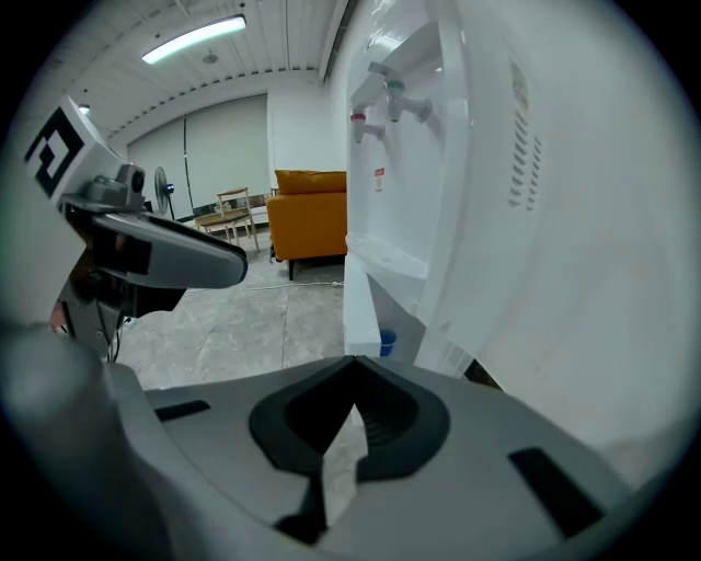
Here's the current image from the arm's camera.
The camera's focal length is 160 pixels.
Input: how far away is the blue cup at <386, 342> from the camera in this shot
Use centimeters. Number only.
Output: 48.2
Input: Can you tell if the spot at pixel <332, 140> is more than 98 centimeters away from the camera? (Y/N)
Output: Y.
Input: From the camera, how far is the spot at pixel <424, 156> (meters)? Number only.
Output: 0.171
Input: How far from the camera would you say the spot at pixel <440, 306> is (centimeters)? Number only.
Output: 16.8
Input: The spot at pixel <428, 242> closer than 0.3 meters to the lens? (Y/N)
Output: Y.
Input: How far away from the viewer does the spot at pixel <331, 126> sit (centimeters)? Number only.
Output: 227.4
